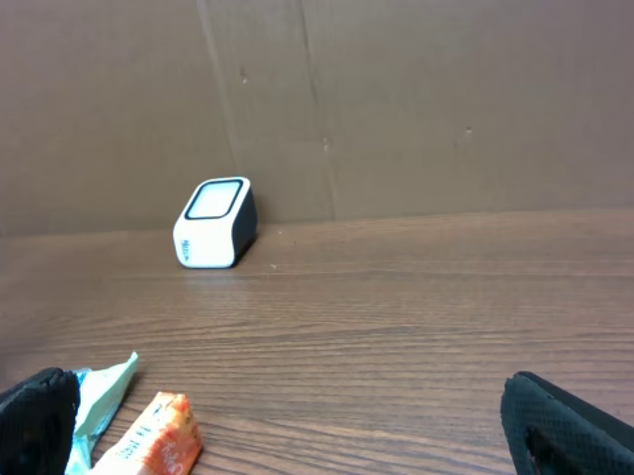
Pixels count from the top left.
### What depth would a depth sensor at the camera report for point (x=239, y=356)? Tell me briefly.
Around 15.7 inches.

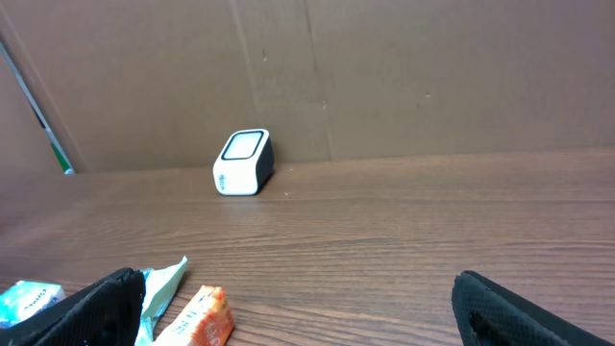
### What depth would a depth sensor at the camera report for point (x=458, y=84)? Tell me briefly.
Around 20.6 inches.

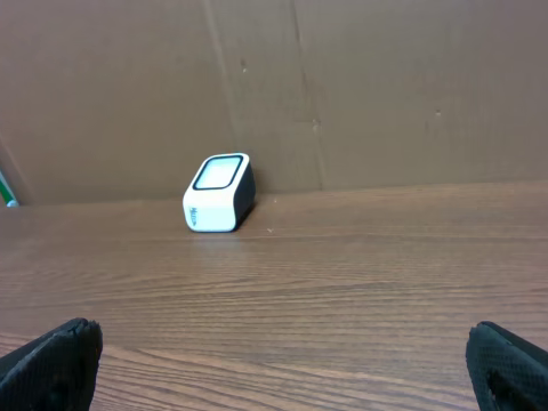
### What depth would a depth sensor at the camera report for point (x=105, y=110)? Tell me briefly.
Around 29.3 inches.

